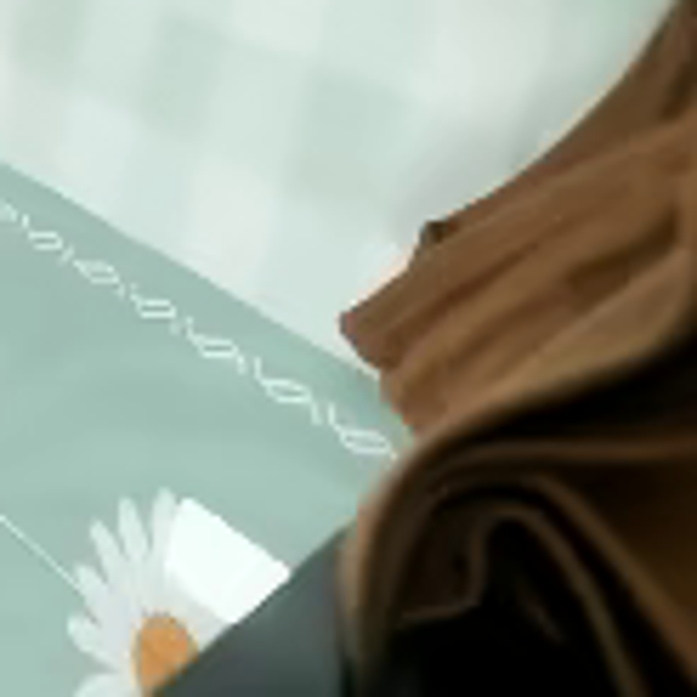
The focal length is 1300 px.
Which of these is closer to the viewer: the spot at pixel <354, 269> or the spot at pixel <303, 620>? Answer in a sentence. From the camera's viewpoint, the closer of the spot at pixel <354, 269> and the spot at pixel <303, 620> is the spot at pixel <303, 620>.
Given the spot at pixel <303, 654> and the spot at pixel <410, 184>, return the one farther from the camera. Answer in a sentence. Between the spot at pixel <303, 654> and the spot at pixel <410, 184>, the greater distance from the camera belongs to the spot at pixel <410, 184>.
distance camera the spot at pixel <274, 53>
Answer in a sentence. The distance between the lens and the spot at pixel <274, 53> is 41.8 cm.
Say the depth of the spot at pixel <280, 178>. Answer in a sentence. The depth of the spot at pixel <280, 178> is 41.8 cm.
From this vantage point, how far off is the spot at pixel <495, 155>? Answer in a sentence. The z-distance from the camera to the spot at pixel <495, 155> is 35.4 cm.
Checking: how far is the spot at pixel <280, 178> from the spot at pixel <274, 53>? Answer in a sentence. Taking depth into account, the spot at pixel <280, 178> and the spot at pixel <274, 53> are 4.1 cm apart.
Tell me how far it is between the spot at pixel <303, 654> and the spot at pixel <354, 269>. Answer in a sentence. Between the spot at pixel <303, 654> and the spot at pixel <354, 269>, the distance is 25.2 cm.
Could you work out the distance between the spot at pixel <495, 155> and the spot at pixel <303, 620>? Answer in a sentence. Taking depth into account, the spot at pixel <495, 155> and the spot at pixel <303, 620> are 21.9 cm apart.
